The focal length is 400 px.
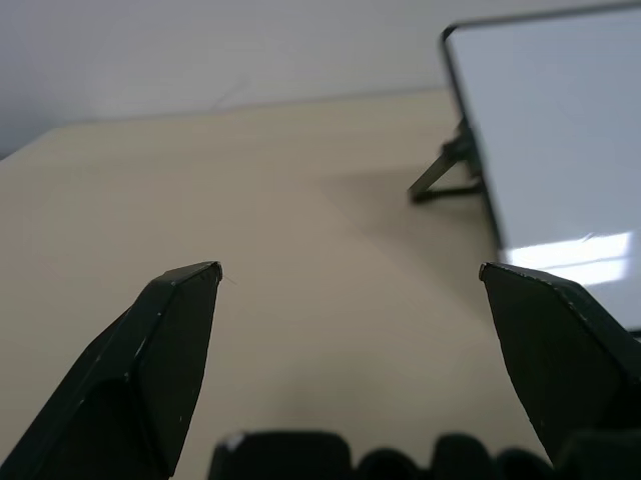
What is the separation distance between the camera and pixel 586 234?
7.82 inches

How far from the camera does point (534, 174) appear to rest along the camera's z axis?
0.693 feet

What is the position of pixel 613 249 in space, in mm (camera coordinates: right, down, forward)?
(147, 3, 195)

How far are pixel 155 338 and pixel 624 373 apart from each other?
0.074m

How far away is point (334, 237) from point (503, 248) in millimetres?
133

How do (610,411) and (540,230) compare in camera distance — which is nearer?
(610,411)

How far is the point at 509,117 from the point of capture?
0.223 metres

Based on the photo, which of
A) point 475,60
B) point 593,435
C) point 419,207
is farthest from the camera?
point 419,207

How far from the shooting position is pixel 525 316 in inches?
3.31

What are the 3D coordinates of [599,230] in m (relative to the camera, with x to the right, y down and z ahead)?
(0.142, -0.007, 0.199)

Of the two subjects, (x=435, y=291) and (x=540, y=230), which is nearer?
(x=540, y=230)

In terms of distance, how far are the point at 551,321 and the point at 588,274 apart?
146 millimetres

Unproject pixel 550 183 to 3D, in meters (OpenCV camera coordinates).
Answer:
(0.123, -0.032, 0.209)

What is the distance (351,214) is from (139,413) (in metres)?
0.281

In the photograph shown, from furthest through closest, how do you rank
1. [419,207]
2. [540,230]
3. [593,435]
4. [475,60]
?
[419,207] > [475,60] > [540,230] > [593,435]

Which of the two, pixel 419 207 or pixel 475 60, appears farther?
pixel 419 207

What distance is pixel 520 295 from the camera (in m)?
0.086

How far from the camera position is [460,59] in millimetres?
237

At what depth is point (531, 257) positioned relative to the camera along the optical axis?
19.6 centimetres

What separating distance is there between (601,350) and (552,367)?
13 mm

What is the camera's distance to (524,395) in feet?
0.274

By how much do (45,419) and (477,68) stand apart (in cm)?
25.8

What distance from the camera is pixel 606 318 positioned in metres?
0.068
